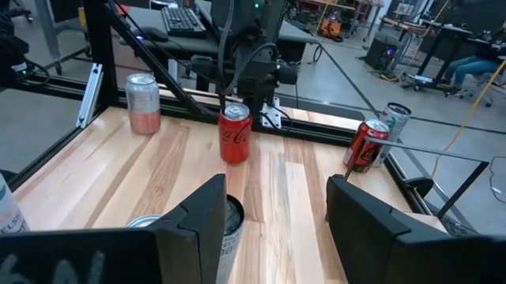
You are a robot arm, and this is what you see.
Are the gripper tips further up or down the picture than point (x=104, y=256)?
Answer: In the picture, the gripper tips appear further up.
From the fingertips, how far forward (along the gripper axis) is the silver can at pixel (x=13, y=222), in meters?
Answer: Around 0.117 meters to go.
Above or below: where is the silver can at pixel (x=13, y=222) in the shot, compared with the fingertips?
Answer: In the shot, the silver can at pixel (x=13, y=222) is below the fingertips.
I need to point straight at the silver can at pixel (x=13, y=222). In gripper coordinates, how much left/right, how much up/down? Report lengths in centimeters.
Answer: The gripper should go 25.8 centimeters left and 11.0 centimeters down.
